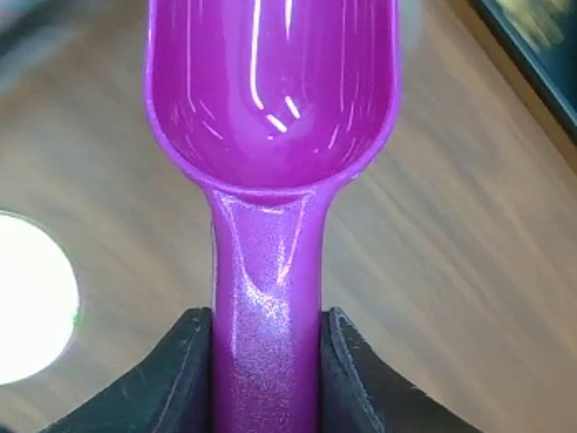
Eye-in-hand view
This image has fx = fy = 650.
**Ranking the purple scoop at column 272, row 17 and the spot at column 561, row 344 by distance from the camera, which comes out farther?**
the spot at column 561, row 344

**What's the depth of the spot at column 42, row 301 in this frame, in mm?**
Close to 309mm.

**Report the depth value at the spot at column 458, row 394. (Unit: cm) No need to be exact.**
Its depth is about 36cm.

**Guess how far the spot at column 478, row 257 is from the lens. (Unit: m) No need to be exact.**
Roughly 0.36m.

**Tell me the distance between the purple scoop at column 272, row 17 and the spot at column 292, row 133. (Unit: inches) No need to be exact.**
Best guess: 1in.

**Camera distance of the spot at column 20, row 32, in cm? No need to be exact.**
The spot at column 20, row 32 sits about 31cm away.

